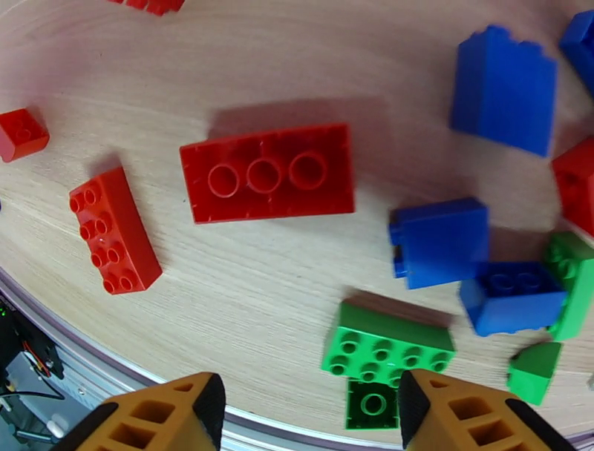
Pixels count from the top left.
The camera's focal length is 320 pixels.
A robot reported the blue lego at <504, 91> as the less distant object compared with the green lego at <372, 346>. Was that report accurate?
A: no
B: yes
B

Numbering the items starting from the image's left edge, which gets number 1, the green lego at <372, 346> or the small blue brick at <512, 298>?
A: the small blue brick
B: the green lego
B

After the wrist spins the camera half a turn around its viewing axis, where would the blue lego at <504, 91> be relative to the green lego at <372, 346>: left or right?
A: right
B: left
B

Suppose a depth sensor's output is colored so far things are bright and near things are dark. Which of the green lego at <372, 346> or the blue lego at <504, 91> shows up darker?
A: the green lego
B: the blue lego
B

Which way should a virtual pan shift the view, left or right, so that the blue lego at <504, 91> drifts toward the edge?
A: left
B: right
A

